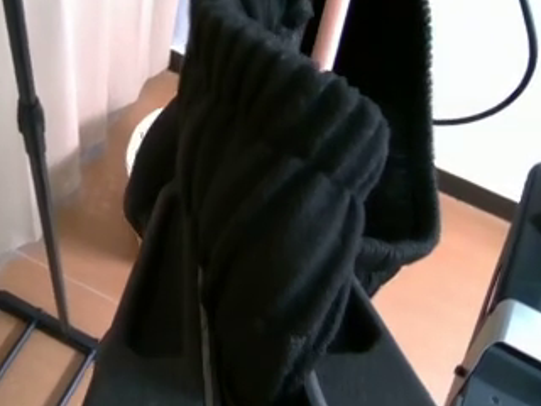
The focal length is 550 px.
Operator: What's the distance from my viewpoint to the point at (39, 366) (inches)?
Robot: 48.5 inches
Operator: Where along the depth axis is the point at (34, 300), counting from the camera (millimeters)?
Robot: 1311 millimeters
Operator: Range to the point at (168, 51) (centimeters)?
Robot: 182.5 centimeters
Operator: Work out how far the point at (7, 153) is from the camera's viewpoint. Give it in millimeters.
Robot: 1040 millimeters
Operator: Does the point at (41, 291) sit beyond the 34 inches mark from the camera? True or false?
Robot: true
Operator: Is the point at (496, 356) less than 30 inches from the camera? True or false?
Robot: true
